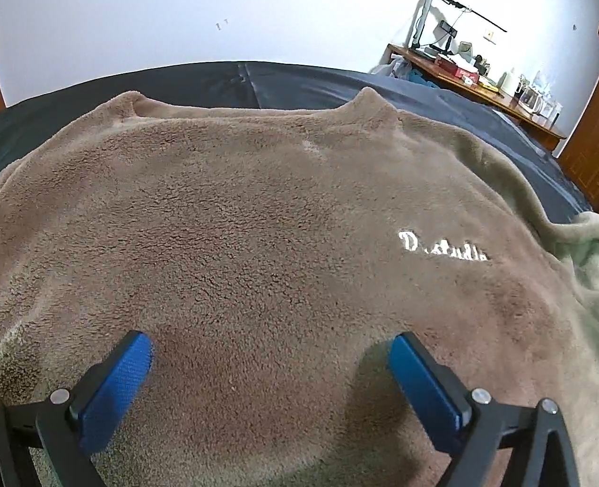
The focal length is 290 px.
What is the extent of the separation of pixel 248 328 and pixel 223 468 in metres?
0.057

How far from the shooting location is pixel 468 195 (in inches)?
7.22

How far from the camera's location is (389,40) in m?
1.161

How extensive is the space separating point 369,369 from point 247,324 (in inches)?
2.09

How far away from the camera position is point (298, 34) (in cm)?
108.8

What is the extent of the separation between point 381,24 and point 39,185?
1.540m

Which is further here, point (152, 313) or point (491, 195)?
point (491, 195)

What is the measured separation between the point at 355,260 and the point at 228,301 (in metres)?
0.062

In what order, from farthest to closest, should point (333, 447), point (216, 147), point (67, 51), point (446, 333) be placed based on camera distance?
point (67, 51) → point (216, 147) → point (446, 333) → point (333, 447)

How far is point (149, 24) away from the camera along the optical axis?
2.876 ft

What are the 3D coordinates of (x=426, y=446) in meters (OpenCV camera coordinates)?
(0.055, 0.083, 0.090)

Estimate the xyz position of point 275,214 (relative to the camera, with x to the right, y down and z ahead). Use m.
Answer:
(-0.012, -0.014, 0.143)

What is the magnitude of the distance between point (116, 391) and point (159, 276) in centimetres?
5.6

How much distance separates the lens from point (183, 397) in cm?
8.9

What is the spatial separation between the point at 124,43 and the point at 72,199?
4.466 feet

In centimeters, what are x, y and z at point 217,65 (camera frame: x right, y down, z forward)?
(-10.4, -23.9, 32.3)

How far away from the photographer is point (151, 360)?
0.307ft

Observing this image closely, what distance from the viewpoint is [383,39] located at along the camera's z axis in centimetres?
115.9

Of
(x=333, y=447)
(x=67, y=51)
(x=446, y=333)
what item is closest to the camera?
(x=333, y=447)

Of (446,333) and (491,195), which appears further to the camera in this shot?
(491,195)

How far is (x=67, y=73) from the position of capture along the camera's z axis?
2.910 feet

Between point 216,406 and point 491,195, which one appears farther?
point 491,195

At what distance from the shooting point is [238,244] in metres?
0.129
